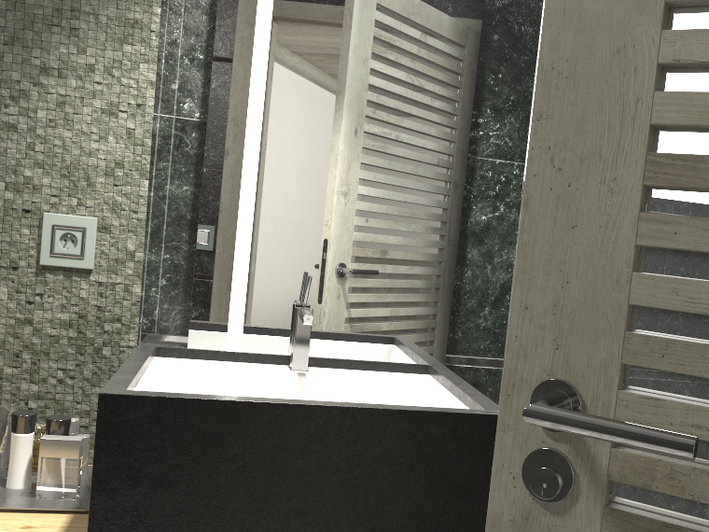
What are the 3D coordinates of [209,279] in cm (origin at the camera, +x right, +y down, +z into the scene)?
(-36, 4, 212)

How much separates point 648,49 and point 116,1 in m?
1.58

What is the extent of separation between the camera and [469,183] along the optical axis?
2.24 m

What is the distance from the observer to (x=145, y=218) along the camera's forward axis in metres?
2.13

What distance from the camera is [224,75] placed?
210cm

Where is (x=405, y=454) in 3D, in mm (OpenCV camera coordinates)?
(102, 377, 1623)

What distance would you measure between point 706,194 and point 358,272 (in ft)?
4.52

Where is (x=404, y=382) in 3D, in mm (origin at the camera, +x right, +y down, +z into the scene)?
(128, 297, 2075)

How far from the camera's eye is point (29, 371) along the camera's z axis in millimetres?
2120

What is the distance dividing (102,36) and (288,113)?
0.48 metres

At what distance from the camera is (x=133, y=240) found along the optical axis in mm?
2134

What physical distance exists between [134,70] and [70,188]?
0.33 metres

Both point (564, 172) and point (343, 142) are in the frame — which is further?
point (343, 142)

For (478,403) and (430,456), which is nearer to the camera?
(430,456)

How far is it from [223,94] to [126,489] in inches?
39.6

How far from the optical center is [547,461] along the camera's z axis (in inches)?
35.8

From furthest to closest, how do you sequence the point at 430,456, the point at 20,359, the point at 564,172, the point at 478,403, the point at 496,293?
the point at 496,293
the point at 20,359
the point at 478,403
the point at 430,456
the point at 564,172

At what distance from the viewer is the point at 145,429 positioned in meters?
1.56

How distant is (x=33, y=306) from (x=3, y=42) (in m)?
0.64

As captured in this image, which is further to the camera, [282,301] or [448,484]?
[282,301]

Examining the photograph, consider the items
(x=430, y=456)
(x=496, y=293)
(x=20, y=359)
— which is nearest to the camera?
(x=430, y=456)

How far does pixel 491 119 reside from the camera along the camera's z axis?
224cm

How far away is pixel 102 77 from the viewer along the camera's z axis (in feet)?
6.90
